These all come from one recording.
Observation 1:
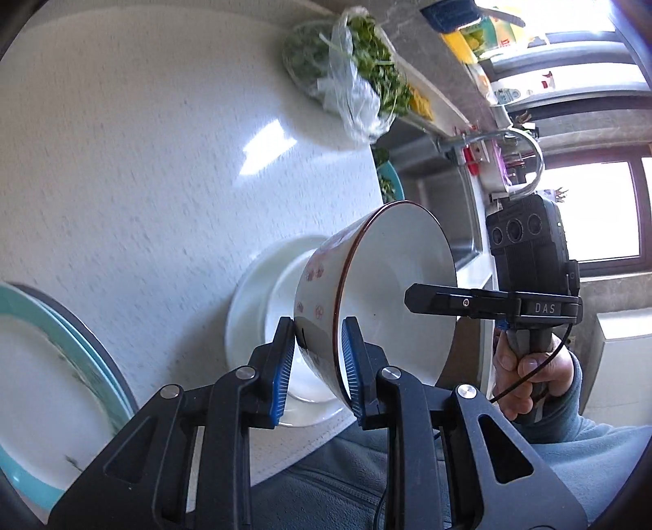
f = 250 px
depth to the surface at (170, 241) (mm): 184
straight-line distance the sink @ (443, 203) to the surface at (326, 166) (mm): 764
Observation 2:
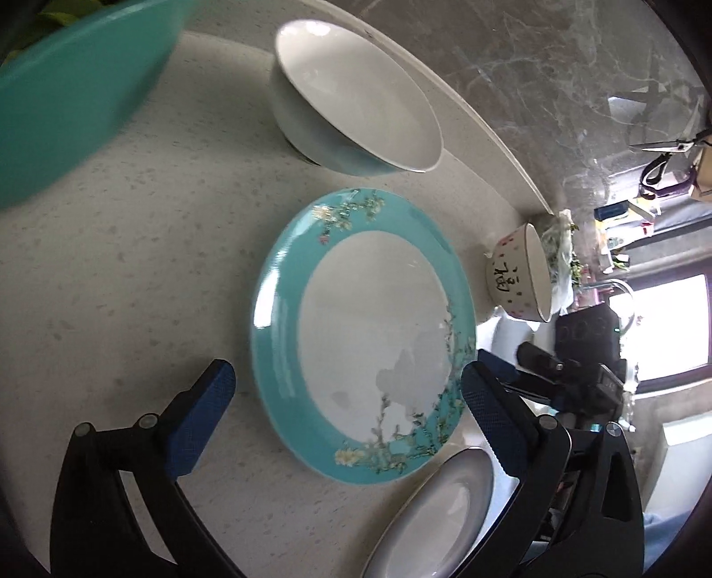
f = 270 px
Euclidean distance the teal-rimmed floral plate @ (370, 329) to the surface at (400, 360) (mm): 34
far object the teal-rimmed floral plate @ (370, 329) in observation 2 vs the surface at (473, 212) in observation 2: surface at (473, 212) in observation 2
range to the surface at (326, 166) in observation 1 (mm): 304
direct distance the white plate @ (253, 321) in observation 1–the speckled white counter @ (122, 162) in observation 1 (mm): 187
